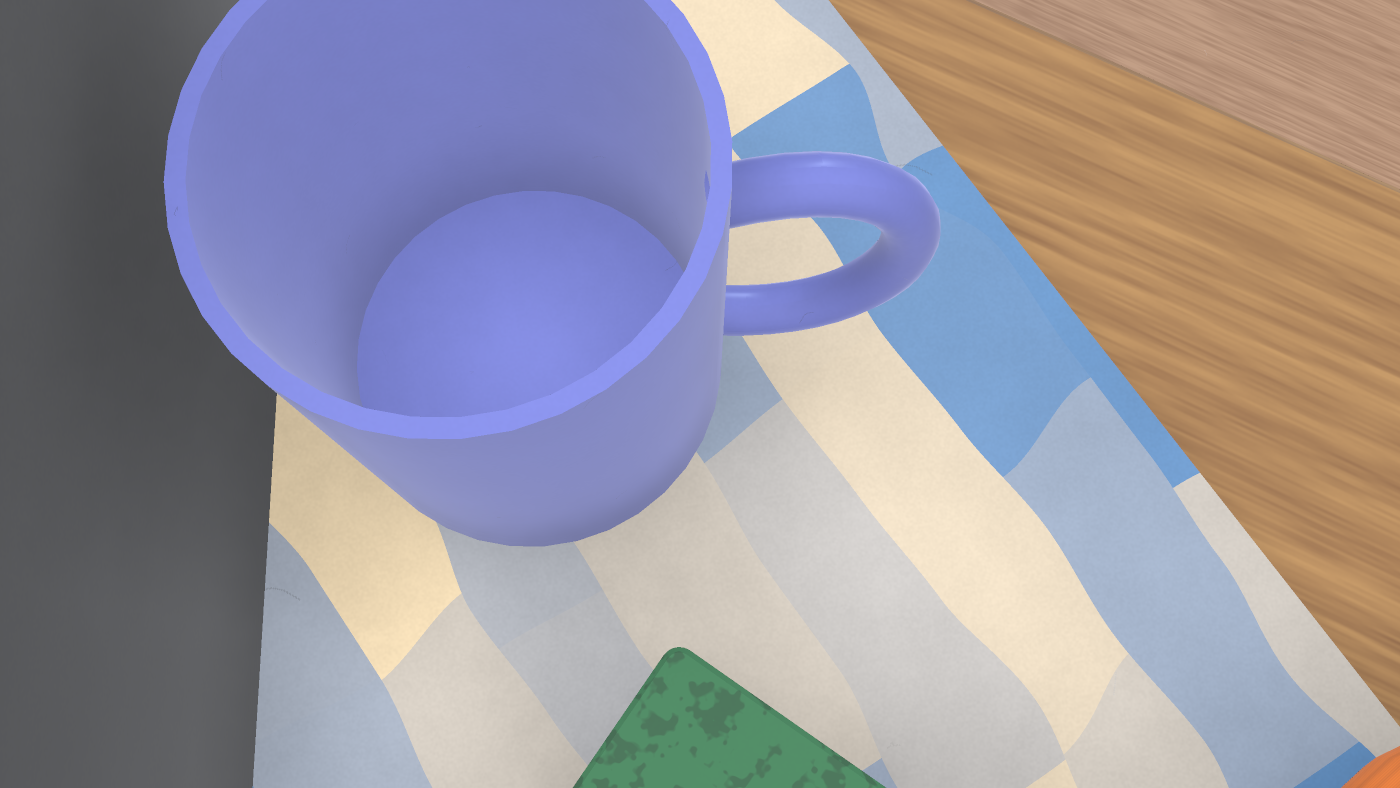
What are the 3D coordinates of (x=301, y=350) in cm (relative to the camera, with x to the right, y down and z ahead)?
(-6.9, -0.8, 25.9)

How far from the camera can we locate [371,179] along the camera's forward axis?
0.280 meters

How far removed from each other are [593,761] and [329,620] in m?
0.072

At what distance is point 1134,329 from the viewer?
1.044 feet

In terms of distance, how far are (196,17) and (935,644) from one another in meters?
0.184

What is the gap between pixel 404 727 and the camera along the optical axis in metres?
0.297

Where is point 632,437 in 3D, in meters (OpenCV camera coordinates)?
(-0.011, 0.007, 0.238)

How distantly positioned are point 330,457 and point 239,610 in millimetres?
39

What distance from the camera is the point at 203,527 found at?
0.266 m

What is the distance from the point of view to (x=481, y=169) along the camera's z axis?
30.4cm

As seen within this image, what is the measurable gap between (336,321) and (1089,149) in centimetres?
16.6

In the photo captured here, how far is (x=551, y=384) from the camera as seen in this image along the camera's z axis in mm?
309

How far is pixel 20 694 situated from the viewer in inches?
7.63

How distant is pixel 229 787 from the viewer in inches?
11.02

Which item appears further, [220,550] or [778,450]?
[778,450]

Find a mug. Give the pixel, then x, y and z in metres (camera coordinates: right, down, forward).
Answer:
(500, 242), at (-0.042, -0.032, 0.316)

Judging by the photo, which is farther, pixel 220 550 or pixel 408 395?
pixel 408 395

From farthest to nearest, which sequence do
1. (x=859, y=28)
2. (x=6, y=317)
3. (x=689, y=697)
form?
1. (x=859, y=28)
2. (x=689, y=697)
3. (x=6, y=317)
